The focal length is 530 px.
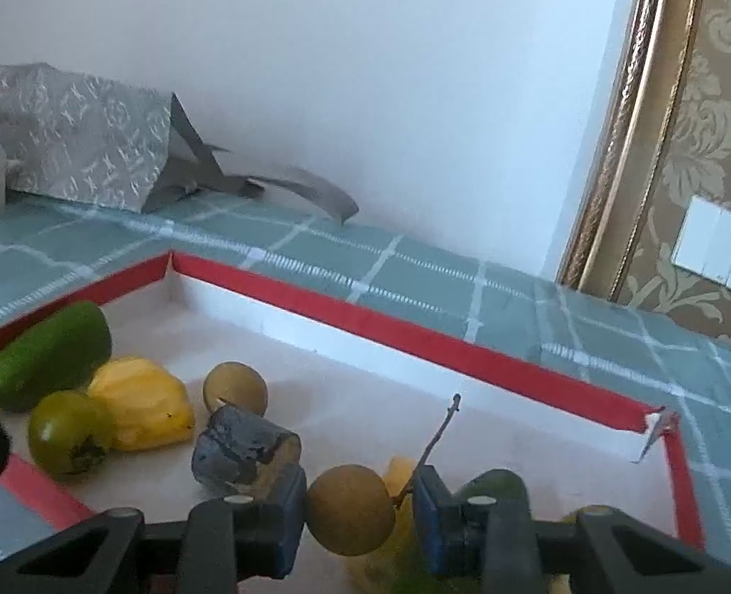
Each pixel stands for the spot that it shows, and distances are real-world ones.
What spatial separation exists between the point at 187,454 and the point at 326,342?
0.115m

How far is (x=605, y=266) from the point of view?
59.1cm

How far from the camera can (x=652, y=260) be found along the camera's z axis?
582 millimetres

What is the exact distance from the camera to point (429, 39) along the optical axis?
2.113ft

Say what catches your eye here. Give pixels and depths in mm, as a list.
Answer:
- round brown fruit (351, 510): 122 mm
- red-rimmed tray (446, 351): 287 mm

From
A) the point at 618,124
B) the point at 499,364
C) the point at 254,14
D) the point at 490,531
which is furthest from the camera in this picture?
the point at 254,14

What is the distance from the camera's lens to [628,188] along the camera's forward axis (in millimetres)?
557

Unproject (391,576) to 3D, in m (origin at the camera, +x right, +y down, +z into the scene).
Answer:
(0.009, 0.090, 0.155)

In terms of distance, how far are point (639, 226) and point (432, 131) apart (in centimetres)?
29.2

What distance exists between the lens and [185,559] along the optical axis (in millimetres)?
69

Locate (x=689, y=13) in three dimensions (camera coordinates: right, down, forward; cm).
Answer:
(37.3, -33.9, 47.0)

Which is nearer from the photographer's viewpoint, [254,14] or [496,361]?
[496,361]

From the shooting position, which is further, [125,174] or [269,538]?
[125,174]

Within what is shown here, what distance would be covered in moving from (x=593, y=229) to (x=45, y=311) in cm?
55.4

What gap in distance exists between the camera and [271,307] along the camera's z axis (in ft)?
1.019

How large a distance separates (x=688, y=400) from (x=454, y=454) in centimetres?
24.6

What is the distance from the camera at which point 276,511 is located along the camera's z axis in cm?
9.5

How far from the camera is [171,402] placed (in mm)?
204
